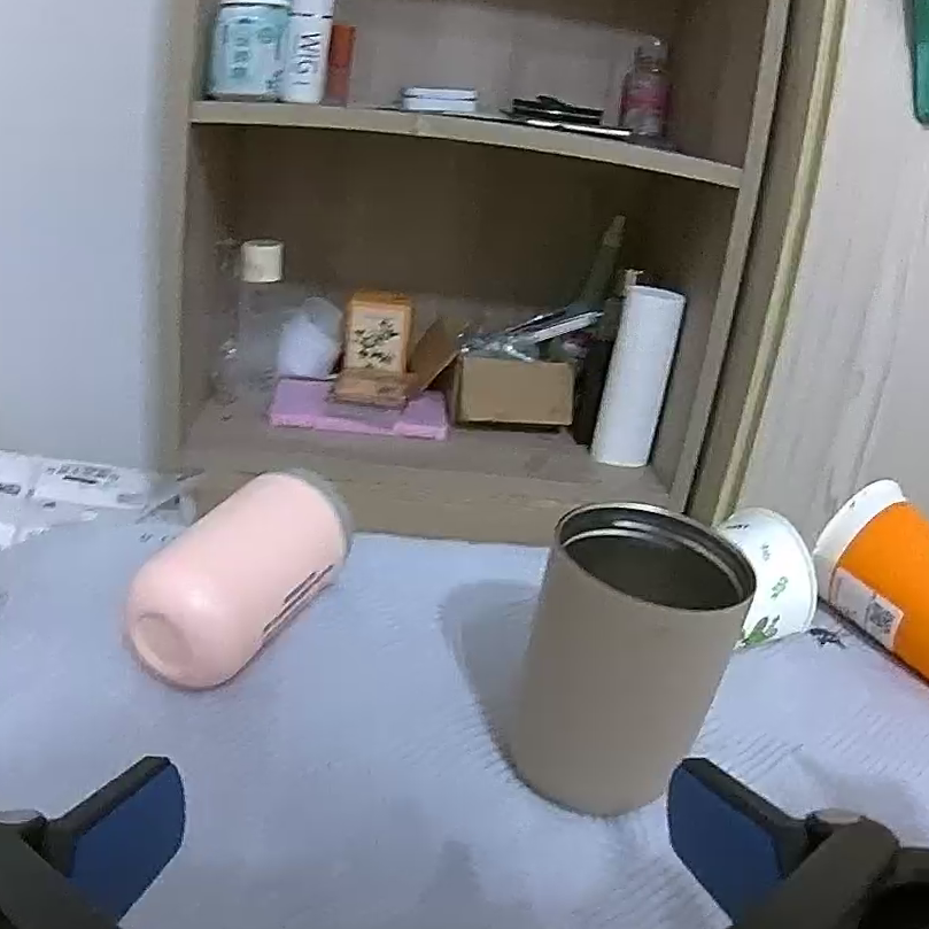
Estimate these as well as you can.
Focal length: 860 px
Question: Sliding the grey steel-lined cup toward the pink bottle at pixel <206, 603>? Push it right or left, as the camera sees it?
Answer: Left.

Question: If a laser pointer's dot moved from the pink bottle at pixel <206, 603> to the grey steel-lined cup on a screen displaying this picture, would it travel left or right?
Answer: Right.

